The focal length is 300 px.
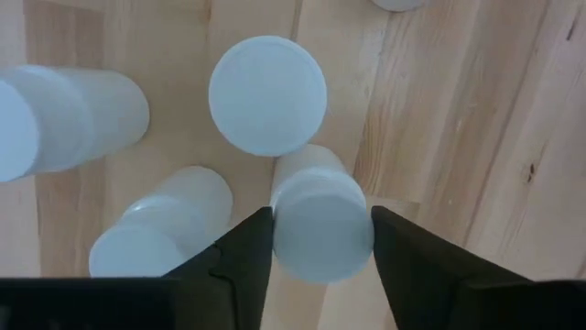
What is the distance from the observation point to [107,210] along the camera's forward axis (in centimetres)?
17.2

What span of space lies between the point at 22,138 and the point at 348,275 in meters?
0.115

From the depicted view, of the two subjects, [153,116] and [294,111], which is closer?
[294,111]

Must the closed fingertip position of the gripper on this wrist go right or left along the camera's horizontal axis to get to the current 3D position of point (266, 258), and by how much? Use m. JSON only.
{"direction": "left", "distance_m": 0.019}

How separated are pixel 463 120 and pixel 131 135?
0.173 metres

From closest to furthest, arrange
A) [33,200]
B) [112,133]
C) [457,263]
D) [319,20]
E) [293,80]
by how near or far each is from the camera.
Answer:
[457,263]
[293,80]
[112,133]
[319,20]
[33,200]

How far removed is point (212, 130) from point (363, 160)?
0.085m

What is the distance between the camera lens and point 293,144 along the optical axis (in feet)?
0.303

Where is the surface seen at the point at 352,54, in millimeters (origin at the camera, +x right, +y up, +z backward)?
(30, 57, -152)

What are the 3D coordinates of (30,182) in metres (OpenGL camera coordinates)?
(-0.150, -0.009, -0.167)

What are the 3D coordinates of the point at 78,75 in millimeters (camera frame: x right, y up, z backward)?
(-86, 36, -117)

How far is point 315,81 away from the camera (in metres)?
0.088

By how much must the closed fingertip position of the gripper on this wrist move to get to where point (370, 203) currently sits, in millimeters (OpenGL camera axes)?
(34, -3, -64)

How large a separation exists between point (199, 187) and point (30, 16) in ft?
0.390

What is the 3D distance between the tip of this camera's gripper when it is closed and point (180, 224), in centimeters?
5.3

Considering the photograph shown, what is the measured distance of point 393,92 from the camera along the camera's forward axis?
157 mm

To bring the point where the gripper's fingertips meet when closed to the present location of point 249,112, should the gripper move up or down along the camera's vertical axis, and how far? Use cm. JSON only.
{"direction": "up", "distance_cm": 3.5}

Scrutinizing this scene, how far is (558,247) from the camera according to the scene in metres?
0.182

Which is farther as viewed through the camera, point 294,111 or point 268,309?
point 268,309

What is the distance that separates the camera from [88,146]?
11.4 cm

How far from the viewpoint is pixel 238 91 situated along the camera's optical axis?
0.088 metres

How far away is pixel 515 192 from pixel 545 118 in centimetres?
4.3

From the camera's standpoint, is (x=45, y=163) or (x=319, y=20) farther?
(x=319, y=20)

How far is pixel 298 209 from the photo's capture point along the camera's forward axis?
101 millimetres

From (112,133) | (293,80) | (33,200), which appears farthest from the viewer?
(33,200)

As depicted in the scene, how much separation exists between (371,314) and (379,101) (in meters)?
0.136

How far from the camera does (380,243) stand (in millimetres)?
94
